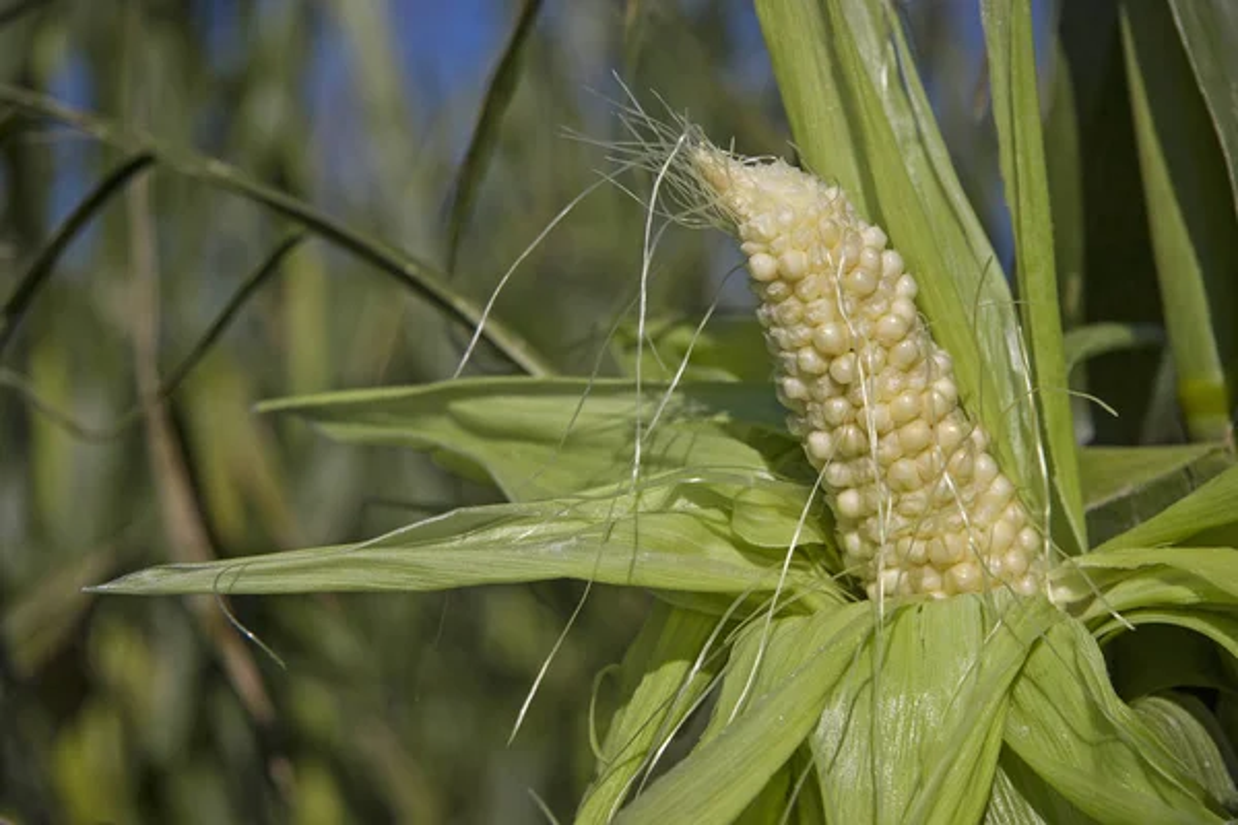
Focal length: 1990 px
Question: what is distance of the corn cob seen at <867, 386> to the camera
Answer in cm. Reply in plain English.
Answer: It's about 48.2 cm away.

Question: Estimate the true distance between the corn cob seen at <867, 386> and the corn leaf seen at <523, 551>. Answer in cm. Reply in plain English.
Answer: My estimate is 9.4 cm.

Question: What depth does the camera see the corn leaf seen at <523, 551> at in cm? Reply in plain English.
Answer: Somewhere near 49.1 cm.

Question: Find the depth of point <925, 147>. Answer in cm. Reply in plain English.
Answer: 51.8 cm from the camera.

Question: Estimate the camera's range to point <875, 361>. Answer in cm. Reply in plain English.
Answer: 48.5 cm.

